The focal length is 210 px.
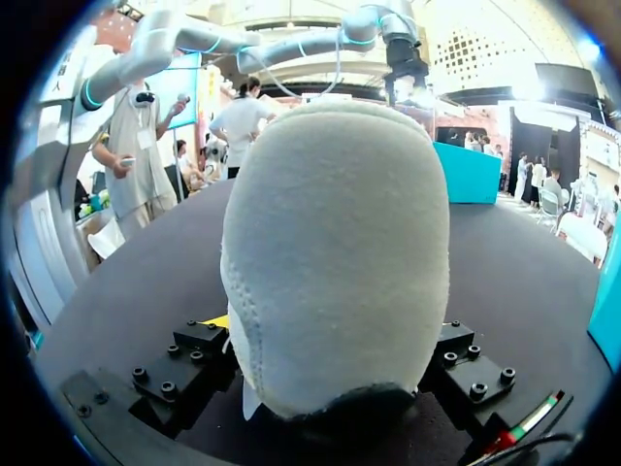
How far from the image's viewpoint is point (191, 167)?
2.681 meters

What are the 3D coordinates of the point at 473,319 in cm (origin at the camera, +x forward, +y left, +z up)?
(12.3, -12.1, -6.6)

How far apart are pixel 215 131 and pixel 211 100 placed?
3.628 meters

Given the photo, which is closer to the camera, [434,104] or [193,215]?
[193,215]

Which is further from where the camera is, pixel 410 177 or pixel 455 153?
pixel 455 153

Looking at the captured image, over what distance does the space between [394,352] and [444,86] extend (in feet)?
22.517

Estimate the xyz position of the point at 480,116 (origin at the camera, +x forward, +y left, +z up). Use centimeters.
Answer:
(380.9, -453.8, 353.4)

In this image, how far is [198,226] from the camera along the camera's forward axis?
0.322 m

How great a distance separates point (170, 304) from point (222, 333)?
129 mm

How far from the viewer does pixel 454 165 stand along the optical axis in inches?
14.81

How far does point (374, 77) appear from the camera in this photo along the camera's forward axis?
4142 millimetres

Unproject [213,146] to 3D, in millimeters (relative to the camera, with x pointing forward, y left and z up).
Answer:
(3325, 2191, 1836)

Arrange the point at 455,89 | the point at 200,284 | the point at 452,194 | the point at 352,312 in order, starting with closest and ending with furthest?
1. the point at 352,312
2. the point at 200,284
3. the point at 452,194
4. the point at 455,89

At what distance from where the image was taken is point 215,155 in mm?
3418

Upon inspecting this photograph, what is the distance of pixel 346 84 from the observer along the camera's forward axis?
4687 mm

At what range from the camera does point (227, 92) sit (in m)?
3.931

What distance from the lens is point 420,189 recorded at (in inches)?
1.84

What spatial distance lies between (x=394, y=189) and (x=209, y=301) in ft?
0.574

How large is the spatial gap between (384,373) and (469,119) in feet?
22.421

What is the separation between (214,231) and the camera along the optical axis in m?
0.298

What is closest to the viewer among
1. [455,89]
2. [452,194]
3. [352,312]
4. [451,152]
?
[352,312]

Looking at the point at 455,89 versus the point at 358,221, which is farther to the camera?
the point at 455,89

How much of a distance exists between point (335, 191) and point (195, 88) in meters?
1.802
